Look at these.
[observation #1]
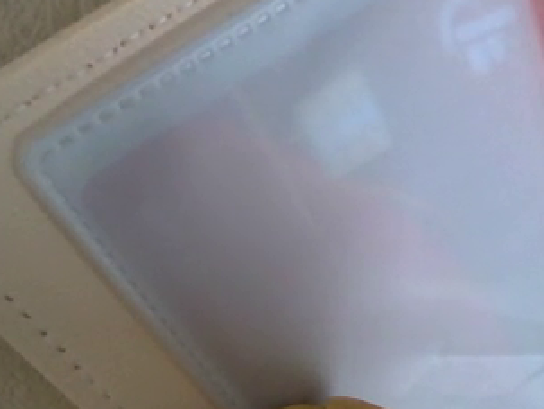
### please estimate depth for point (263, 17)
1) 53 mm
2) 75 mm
2

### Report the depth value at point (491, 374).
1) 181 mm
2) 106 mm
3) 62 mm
2

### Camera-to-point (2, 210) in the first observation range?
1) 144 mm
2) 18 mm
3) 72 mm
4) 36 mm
3

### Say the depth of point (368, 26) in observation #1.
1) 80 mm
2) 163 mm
1

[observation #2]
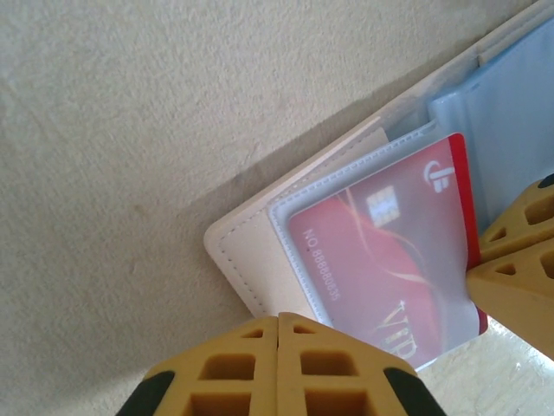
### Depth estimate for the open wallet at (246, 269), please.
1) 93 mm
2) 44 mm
1

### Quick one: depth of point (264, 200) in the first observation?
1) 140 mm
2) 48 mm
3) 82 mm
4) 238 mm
3

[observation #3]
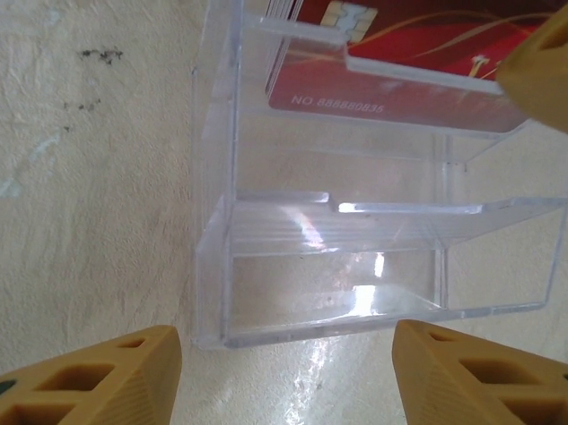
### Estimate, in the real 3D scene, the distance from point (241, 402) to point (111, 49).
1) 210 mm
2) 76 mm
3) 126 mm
3

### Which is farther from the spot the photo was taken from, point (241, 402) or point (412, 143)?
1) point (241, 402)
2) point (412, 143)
2

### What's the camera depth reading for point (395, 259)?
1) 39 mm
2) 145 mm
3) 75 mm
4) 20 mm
2

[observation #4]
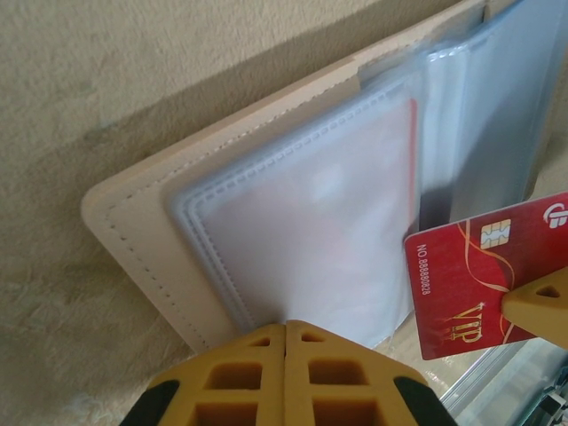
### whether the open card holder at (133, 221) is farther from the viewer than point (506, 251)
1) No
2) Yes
1

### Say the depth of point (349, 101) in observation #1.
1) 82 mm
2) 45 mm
1

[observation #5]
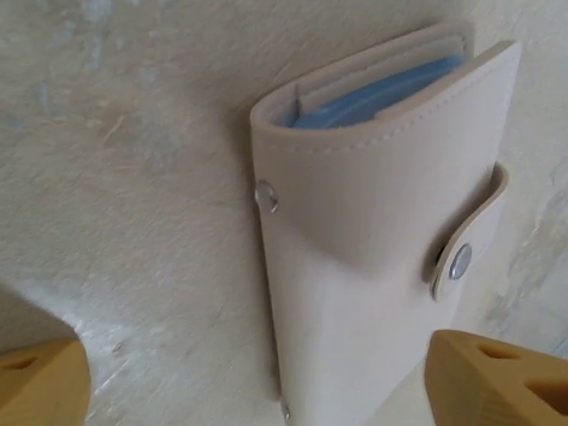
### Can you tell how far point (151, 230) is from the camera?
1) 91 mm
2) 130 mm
1

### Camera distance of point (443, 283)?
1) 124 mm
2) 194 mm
1

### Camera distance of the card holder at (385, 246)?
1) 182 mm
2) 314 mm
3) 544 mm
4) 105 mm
4

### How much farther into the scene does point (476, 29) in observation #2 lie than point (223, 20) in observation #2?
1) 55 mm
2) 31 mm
2

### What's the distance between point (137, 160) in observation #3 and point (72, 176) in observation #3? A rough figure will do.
19 mm

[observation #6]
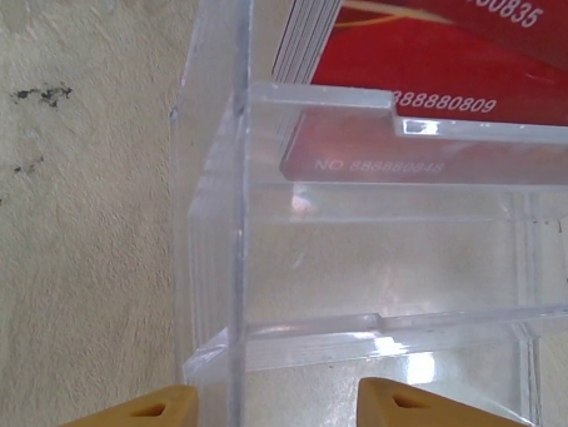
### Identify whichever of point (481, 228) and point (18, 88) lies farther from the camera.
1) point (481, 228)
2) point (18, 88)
1

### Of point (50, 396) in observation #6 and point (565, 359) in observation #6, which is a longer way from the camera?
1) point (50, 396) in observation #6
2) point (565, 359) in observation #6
2

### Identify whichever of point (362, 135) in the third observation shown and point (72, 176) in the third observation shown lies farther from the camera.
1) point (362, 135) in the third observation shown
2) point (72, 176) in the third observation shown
1

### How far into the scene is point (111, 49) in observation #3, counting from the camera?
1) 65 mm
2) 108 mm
2

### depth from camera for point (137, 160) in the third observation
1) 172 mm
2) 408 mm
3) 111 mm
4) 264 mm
3

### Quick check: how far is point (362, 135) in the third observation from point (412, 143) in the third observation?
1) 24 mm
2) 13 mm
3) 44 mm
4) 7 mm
1

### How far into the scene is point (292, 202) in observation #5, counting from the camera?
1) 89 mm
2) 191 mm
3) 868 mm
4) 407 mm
1

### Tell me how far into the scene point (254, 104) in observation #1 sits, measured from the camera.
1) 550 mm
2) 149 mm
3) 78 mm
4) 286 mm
3

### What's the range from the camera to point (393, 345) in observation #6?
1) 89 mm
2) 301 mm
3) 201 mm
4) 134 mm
4

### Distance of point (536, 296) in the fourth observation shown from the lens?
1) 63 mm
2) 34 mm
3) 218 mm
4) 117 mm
4

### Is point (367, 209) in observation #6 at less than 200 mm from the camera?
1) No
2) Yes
2

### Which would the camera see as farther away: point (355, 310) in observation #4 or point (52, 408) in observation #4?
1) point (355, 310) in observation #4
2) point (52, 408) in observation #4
1

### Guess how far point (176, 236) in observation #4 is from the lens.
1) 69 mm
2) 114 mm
1

